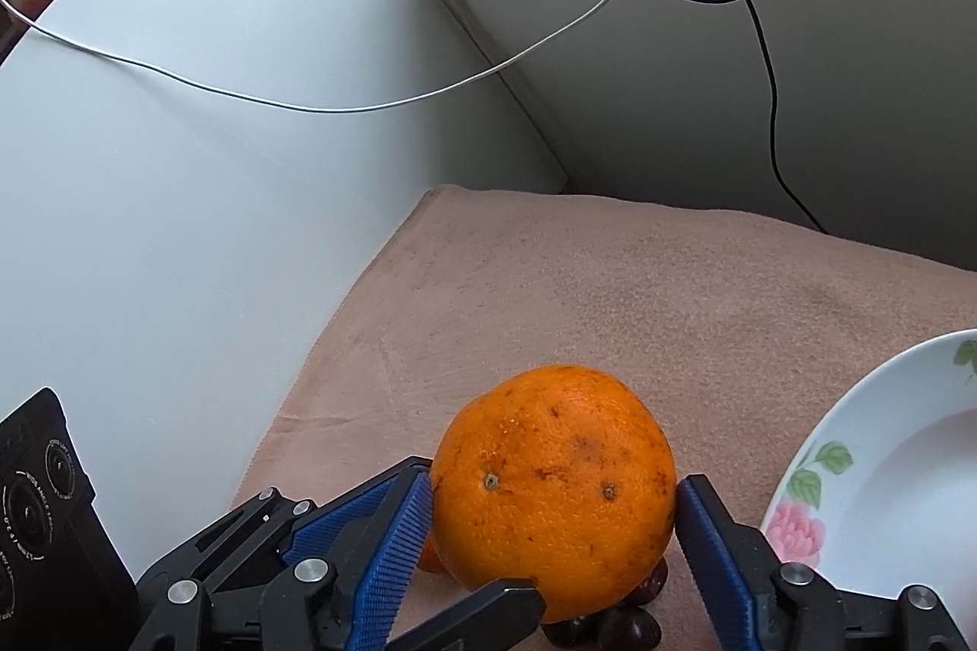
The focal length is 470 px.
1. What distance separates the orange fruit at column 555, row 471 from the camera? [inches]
4.2
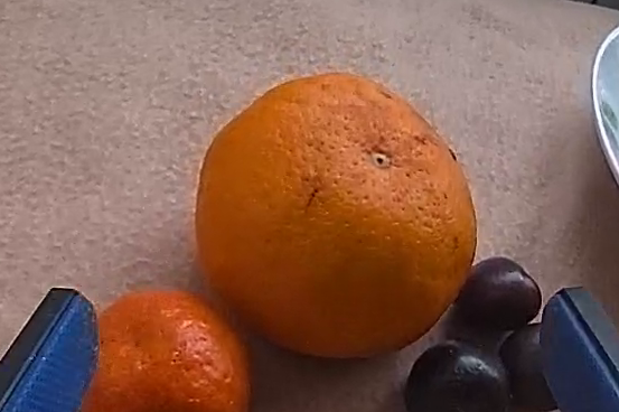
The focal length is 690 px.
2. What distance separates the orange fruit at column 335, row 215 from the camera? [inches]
5.7
